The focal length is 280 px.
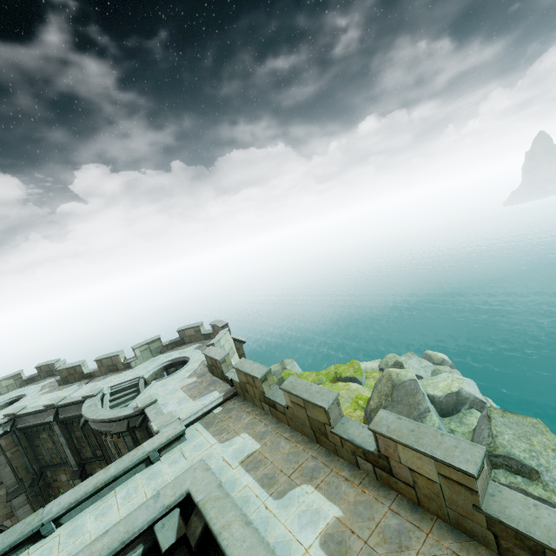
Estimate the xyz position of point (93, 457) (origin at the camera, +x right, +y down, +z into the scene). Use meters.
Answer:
(-12.94, 12.57, 19.48)

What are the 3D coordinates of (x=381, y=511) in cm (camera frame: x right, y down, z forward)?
(250, 561, 669)

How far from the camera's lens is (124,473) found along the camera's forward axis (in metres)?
10.3

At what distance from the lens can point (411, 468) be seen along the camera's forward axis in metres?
6.36

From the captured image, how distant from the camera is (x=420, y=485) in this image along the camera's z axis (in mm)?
6301

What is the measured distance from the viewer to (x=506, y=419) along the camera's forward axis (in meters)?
16.8

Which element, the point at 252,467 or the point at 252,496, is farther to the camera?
the point at 252,467

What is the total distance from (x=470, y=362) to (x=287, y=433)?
1807 inches

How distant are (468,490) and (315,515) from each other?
12.2ft

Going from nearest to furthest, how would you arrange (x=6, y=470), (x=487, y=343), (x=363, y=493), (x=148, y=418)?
(x=363, y=493) < (x=148, y=418) < (x=6, y=470) < (x=487, y=343)

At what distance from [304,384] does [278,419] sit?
2.70m

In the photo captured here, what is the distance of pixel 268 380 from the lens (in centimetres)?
1145

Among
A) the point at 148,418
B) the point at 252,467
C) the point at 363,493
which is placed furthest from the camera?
the point at 148,418

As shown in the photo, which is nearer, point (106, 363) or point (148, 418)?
point (148, 418)

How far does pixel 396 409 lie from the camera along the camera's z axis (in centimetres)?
2080

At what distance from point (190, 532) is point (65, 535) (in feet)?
14.9

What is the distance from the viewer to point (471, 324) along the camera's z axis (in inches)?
2472

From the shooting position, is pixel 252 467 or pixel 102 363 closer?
pixel 252 467

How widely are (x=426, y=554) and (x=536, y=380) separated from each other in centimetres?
4649

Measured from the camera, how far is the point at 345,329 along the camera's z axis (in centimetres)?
7400

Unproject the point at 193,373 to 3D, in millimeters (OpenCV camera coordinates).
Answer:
(-5327, 5983, 17484)

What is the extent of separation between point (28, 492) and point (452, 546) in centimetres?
2728

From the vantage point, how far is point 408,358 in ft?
88.5
